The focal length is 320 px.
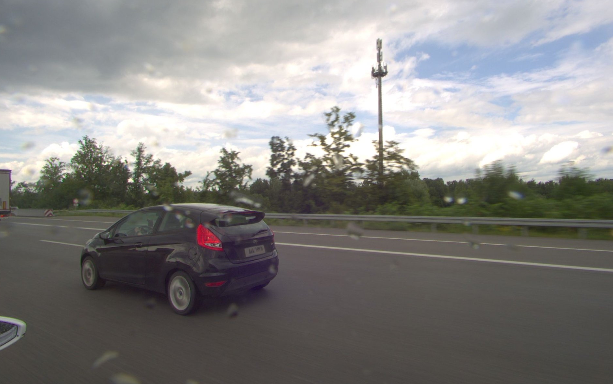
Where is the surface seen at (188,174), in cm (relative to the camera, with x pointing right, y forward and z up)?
(-1845, 5024, 255)

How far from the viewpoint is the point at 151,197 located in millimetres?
49211

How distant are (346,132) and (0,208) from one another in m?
26.9

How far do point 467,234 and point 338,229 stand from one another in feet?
21.5

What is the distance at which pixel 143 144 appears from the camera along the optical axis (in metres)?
57.3

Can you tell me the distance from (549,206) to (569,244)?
6220 millimetres

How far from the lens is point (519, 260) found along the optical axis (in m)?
8.09

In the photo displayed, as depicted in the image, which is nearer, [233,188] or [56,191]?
[233,188]

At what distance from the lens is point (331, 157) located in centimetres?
2957

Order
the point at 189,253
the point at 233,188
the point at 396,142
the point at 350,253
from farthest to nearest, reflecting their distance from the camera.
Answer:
1. the point at 233,188
2. the point at 396,142
3. the point at 350,253
4. the point at 189,253

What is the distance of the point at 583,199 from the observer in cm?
1789

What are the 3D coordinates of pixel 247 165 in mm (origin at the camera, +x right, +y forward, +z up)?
(-6754, 36723, 2865)

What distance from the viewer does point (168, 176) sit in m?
50.8

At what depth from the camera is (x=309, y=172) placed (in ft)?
126

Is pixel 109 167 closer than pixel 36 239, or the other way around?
pixel 36 239

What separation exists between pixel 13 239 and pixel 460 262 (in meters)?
17.0

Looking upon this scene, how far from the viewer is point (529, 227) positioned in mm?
16603

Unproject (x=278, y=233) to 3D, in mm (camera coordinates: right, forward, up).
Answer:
(-327, 3781, -472)

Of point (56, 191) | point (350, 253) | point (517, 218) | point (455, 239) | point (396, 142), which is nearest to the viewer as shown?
point (350, 253)

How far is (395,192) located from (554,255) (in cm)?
1744

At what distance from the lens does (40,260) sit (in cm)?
830

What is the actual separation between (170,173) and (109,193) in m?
20.9

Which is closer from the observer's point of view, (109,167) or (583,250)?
(583,250)
